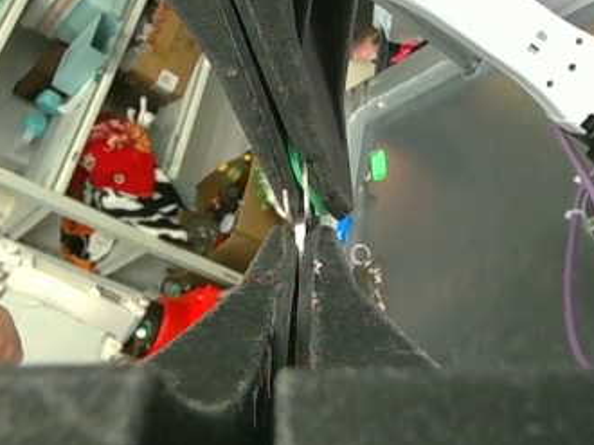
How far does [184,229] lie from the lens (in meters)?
2.184

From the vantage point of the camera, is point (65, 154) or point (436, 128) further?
point (65, 154)

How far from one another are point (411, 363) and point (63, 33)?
2413mm

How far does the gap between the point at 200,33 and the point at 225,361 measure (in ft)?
0.275

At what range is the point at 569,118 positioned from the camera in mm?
482

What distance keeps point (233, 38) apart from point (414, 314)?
0.666 metres

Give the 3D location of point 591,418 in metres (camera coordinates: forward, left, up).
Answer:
(0.032, -0.013, -0.009)

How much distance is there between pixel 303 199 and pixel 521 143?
641 millimetres

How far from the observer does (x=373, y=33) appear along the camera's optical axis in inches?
95.90

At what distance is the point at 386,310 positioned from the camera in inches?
32.34

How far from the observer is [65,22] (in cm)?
224.5

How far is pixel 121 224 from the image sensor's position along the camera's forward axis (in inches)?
81.32

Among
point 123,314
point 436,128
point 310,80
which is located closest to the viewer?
point 310,80

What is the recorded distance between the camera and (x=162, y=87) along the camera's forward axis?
7.523 ft

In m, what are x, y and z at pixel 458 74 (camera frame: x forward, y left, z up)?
(0.885, -0.207, 0.189)

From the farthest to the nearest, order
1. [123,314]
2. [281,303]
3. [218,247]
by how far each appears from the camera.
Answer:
1. [218,247]
2. [123,314]
3. [281,303]

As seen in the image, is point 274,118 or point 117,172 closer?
point 274,118

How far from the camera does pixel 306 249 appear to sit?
0.125m

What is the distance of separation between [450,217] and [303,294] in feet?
2.328

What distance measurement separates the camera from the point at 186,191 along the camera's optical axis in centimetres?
231.9

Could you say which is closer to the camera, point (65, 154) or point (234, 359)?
point (234, 359)

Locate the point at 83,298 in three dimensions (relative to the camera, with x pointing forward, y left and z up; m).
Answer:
(1.021, 0.297, -0.103)

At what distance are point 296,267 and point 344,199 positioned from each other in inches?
1.67
